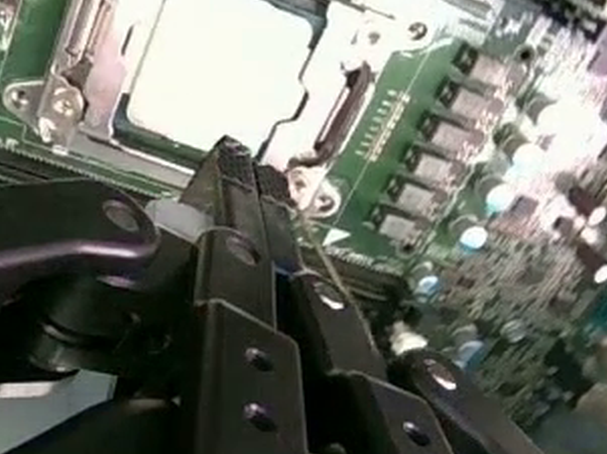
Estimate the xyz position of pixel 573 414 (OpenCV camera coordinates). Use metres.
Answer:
(0.090, 0.064, 0.286)

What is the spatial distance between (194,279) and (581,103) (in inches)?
6.60

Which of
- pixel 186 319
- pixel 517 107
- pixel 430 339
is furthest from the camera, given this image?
pixel 430 339

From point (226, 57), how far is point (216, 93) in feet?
0.034

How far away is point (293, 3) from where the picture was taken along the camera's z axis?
0.209 m

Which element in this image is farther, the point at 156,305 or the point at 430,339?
the point at 430,339

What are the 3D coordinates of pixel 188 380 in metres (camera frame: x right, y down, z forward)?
(-0.013, 0.017, 0.086)

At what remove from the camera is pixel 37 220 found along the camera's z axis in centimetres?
9.6

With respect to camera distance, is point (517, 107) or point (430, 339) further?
point (430, 339)

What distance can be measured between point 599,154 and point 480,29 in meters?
0.057

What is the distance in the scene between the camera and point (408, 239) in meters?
0.256

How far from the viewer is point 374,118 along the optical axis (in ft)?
0.766

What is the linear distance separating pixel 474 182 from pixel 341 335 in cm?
14.4

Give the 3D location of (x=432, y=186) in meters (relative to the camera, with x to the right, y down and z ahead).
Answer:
(0.037, -0.012, 0.245)

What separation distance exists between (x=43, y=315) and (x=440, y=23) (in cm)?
15.4

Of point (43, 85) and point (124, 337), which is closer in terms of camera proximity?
point (124, 337)

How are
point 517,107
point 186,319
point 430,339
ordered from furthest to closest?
point 430,339
point 517,107
point 186,319

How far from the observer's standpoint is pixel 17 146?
22.0 cm

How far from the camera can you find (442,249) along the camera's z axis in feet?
0.852

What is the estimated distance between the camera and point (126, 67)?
20.7 centimetres

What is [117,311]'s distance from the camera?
0.106m

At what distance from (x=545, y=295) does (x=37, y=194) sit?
21.0 centimetres

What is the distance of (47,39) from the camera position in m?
0.207
